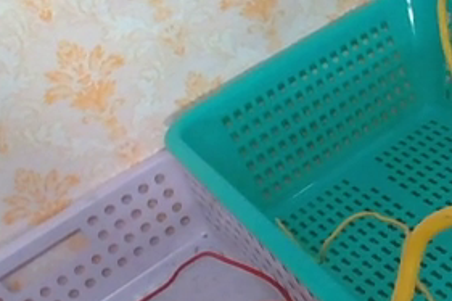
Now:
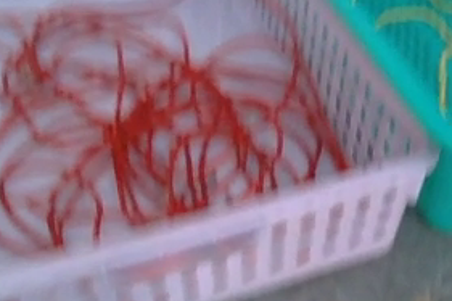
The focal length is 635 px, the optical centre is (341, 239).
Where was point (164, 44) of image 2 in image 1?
out of view
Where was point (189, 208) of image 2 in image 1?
out of view
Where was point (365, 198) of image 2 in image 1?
out of view
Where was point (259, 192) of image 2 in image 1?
out of view
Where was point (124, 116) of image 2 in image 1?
out of view
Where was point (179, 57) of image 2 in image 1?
out of view
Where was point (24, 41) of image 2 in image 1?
out of view
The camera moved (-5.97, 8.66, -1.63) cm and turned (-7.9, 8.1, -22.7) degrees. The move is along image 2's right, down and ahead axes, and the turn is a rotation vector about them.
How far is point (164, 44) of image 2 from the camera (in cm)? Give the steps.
In image 1: out of view, so can't triangulate
Estimated depth ≈ 45.4 cm
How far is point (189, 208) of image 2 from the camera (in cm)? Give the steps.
In image 1: out of view, so can't triangulate
Estimated depth ≈ 36.0 cm
